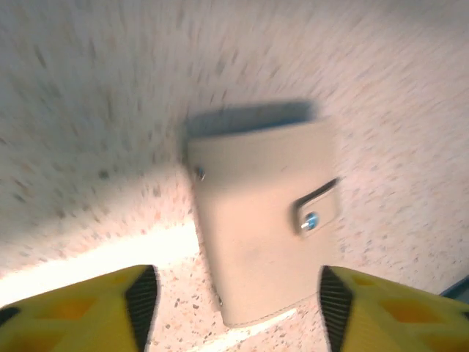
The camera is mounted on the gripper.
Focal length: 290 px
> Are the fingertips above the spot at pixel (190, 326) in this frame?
yes
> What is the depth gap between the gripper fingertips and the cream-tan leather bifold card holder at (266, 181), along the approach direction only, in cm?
5.6cm
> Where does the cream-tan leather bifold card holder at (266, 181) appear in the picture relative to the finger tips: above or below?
above
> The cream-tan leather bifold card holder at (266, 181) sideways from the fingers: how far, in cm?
right 1.3cm
